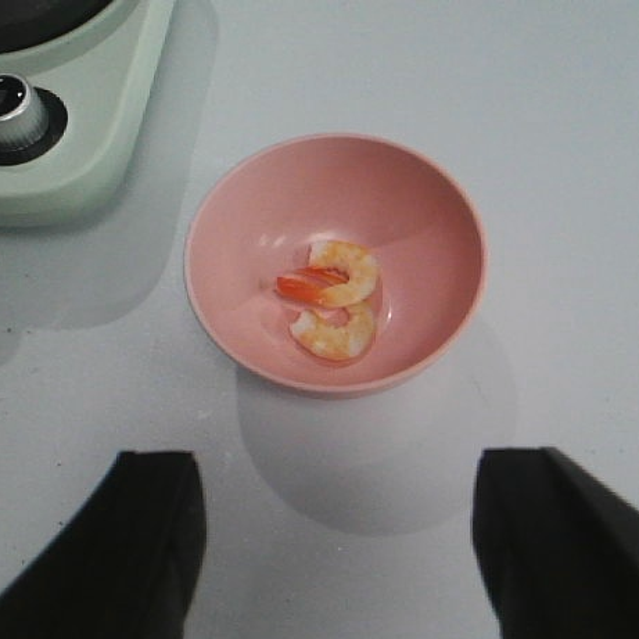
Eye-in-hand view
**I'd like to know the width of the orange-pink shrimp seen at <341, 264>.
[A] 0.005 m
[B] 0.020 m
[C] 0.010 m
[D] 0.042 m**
D

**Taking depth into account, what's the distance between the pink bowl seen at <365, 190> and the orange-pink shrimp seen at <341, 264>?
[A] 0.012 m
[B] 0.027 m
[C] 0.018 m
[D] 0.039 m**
D

